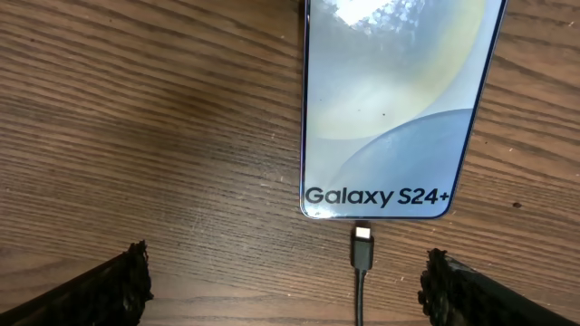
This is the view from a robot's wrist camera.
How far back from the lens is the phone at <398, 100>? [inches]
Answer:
4.9 in
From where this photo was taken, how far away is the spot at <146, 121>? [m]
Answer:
0.136 m
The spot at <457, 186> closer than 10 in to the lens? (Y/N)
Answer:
Y
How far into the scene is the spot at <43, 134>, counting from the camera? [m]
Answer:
0.138 m
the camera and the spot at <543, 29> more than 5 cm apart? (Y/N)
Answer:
Y
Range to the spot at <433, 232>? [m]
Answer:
0.163 m
